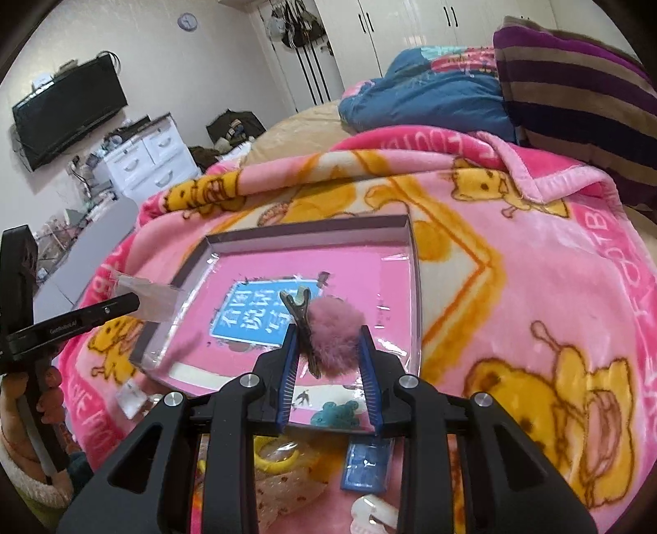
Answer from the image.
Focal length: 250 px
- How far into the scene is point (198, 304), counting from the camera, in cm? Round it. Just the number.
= 31
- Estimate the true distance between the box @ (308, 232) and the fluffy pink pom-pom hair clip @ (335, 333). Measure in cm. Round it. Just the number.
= 22
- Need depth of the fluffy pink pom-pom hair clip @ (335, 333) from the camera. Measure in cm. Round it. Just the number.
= 12
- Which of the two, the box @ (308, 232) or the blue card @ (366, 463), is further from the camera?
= box
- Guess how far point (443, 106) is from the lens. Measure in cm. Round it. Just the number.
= 38
